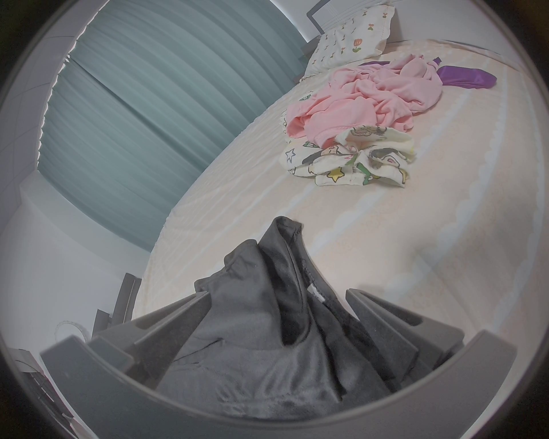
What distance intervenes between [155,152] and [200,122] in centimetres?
58.1

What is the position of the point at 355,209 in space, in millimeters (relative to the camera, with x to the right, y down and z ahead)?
(83, -10, 139)

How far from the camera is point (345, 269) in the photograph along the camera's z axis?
0.384 ft

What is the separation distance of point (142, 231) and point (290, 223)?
2519mm

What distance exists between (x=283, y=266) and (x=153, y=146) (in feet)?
5.762

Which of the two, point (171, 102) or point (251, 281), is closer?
point (251, 281)

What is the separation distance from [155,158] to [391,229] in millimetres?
1858

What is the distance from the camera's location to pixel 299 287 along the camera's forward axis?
122mm

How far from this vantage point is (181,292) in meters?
0.278

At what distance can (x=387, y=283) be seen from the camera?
91 mm

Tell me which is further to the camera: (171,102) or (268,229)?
(171,102)

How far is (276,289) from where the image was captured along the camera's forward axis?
0.436 feet

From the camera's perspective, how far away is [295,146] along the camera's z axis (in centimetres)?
22.0

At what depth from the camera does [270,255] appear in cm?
16.8

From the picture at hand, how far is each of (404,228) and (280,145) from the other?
1.080ft

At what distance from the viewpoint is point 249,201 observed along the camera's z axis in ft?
0.943

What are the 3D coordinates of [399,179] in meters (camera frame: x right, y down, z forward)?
(0.112, -0.036, 0.106)

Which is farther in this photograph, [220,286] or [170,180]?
[170,180]

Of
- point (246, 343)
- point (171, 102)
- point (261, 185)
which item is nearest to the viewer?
point (246, 343)

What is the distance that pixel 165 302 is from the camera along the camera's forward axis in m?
0.311

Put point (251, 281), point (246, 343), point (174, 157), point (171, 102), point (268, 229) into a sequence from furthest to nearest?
point (174, 157)
point (171, 102)
point (268, 229)
point (251, 281)
point (246, 343)

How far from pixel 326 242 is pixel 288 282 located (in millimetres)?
54

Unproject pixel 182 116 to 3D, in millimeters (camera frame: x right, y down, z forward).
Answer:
(-845, -948, 1053)
